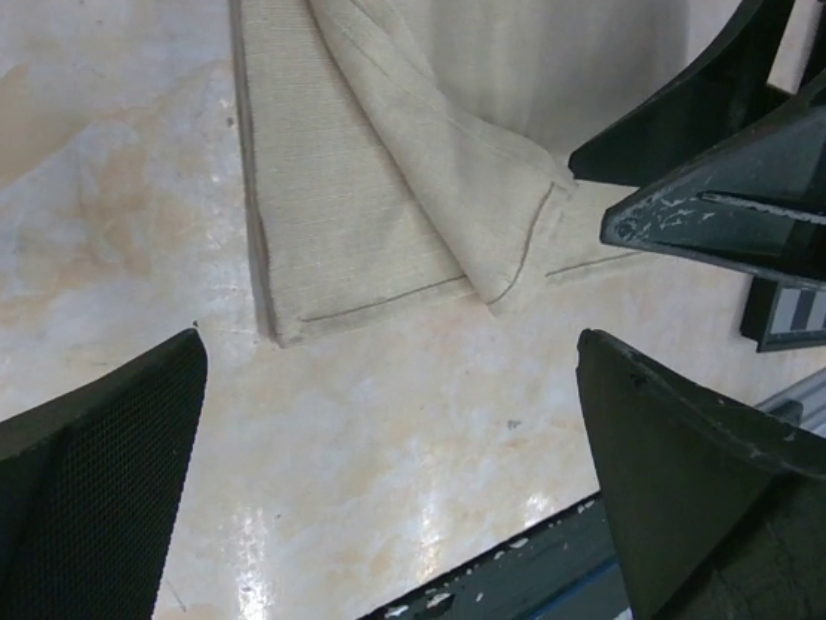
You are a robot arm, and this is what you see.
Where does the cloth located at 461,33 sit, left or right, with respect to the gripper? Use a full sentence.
From the hand's current position, the cloth is to the right.
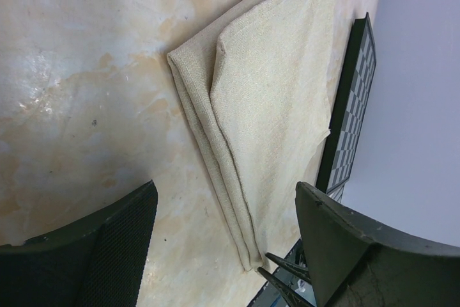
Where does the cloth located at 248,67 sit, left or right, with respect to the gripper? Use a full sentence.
From the hand's current position, the cloth is to the right.
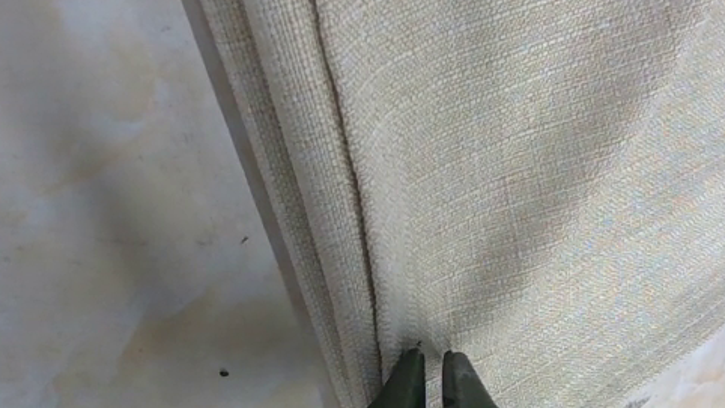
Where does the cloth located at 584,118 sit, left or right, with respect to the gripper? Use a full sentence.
From the hand's current position, the cloth is to the right.
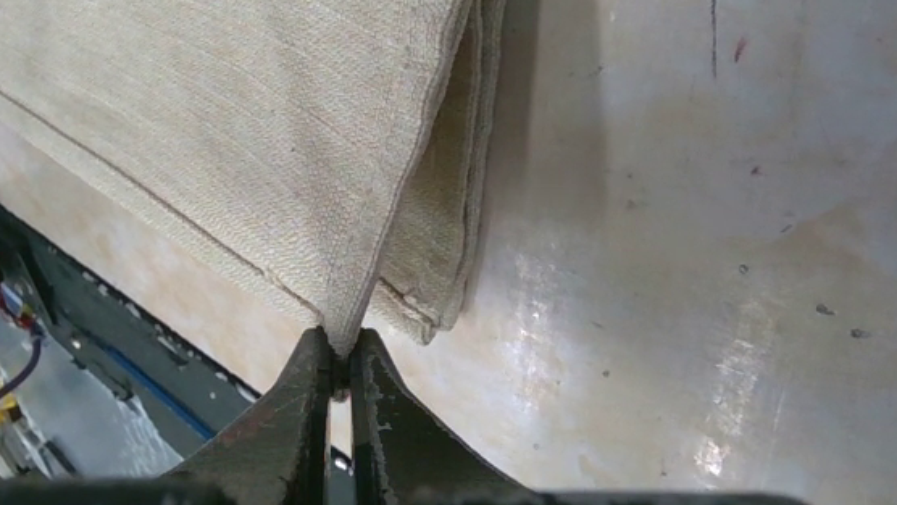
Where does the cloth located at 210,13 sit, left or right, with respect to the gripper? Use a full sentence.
From the hand's current position, the cloth located at 210,13 is to the left.
